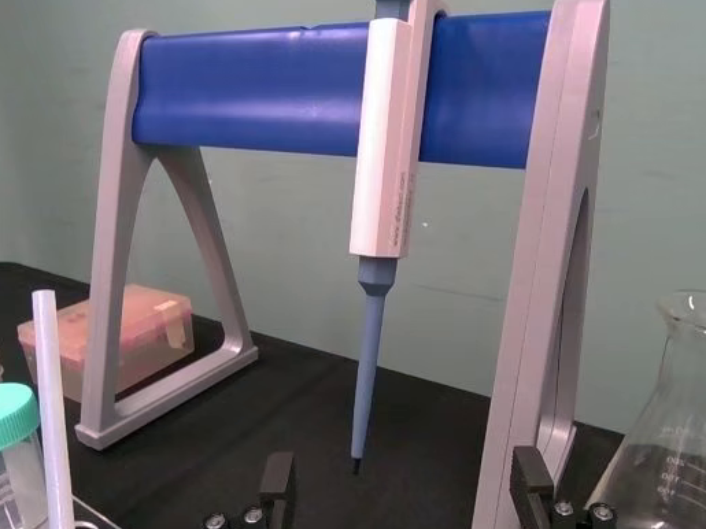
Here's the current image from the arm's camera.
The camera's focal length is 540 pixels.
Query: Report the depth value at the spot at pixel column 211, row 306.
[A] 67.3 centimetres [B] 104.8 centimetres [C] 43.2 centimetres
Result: B
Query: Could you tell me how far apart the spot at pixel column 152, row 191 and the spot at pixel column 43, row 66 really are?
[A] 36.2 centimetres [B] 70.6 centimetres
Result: A
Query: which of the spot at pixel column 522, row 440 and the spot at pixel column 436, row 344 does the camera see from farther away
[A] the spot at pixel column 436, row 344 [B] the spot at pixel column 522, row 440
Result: A
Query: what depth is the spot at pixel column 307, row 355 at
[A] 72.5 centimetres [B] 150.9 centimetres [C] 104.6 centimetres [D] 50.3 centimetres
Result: D
